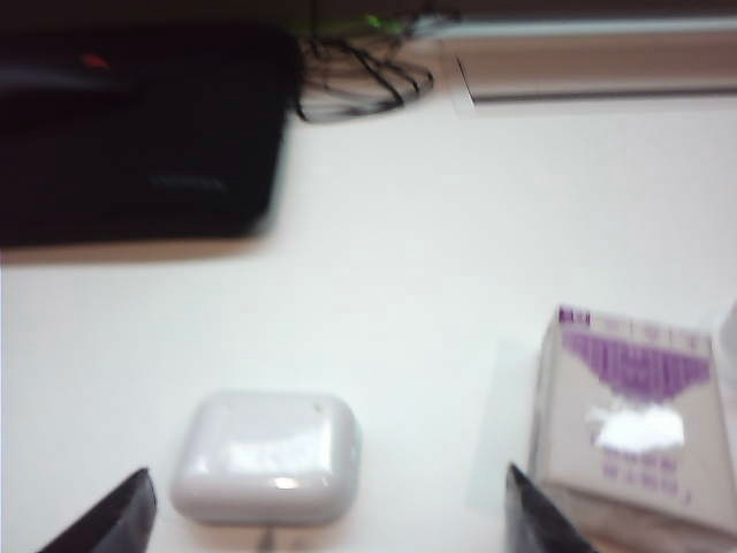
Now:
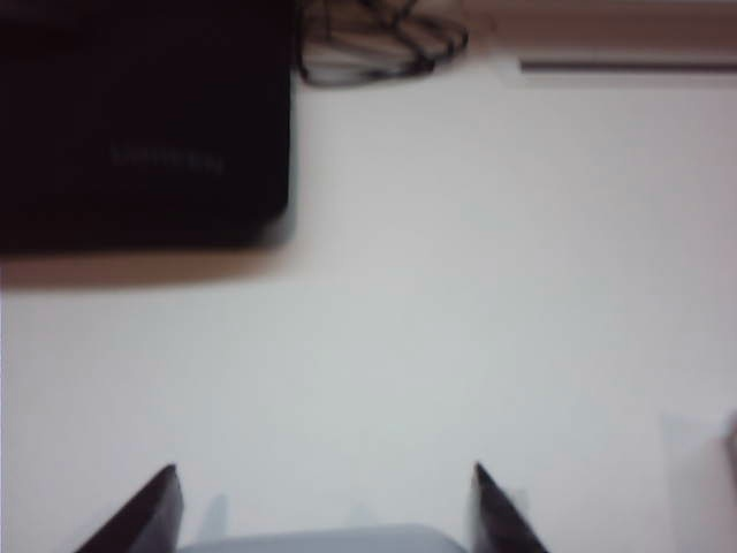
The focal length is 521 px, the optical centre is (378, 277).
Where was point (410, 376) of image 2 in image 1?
[339, 315]
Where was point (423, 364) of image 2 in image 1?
[349, 309]
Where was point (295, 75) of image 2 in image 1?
[291, 115]
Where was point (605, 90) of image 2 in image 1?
[538, 117]
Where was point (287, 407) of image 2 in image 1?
[257, 331]
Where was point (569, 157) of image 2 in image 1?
[492, 171]
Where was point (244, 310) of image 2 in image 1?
[237, 276]
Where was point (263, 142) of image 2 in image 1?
[257, 166]
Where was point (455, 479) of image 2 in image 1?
[355, 371]
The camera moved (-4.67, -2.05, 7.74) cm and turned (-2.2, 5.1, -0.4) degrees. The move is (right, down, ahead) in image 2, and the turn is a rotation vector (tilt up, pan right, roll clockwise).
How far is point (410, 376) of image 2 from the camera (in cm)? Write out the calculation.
Same point in image 1: (339, 315)
Lens distortion: small
Without the rotation = (339, 315) rotated by (2.2, -5.1, 0.4) degrees = (292, 295)
Parallax in x = 292 − 410 = -118 px
Pixels from centre = 292 − 378 = -86 px
Depth = (focal length × move right − pixels from centre × move ahead) ÷ parallax = (521 × (-4.67) − (-86) × 7.74) ÷ (-118) = (-2433.07 − (-665.64)) ÷ (-118) = -1767.43 ÷ (-118) = 15.0 cm
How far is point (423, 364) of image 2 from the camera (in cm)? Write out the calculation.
Same point in image 1: (349, 309)
Lens distortion: small
Without the rotation = (349, 309) rotated by (2.2, -5.1, 0.4) degrees = (302, 289)
Parallax in x = 302 − 423 = -121 px
Pixels from centre = 302 − 378 = -76 px
Depth = (focal length × move right − pixels from centre × move ahead) ÷ parallax = (521 × (-4.67) − (-76) × 7.74) ÷ (-121) = (-2433.07 − (-588.24)) ÷ (-121) = -1844.83 ÷ (-121) = 15.2 cm
